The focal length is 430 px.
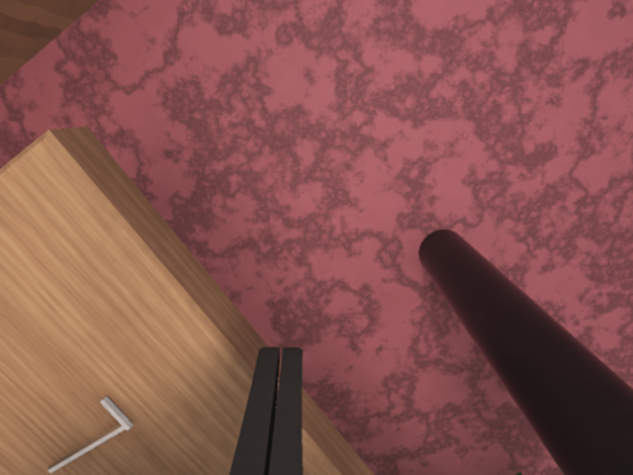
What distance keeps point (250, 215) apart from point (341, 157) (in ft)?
0.643

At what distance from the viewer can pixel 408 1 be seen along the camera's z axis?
695 mm

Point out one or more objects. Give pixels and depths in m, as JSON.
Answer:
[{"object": "hex key", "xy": [98, 439], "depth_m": 0.178}]

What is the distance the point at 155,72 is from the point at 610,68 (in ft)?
2.503

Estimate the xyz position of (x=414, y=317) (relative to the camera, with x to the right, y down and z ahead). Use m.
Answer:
(0.195, 0.158, 0.857)

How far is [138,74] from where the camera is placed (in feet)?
2.379

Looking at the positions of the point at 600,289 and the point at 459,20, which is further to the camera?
the point at 600,289

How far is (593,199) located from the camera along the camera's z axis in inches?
31.10

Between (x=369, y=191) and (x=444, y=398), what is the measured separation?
0.475 meters

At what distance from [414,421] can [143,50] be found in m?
0.886

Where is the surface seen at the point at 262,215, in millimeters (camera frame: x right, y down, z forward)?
(-99, -41, 796)

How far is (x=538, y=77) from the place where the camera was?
729 mm

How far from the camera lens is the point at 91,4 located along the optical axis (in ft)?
2.261

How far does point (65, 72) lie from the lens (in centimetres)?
72.4

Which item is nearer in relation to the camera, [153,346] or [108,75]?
[153,346]

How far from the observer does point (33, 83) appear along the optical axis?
72.9cm

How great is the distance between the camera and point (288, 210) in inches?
31.24

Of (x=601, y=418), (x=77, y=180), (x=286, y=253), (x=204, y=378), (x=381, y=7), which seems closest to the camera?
(x=77, y=180)
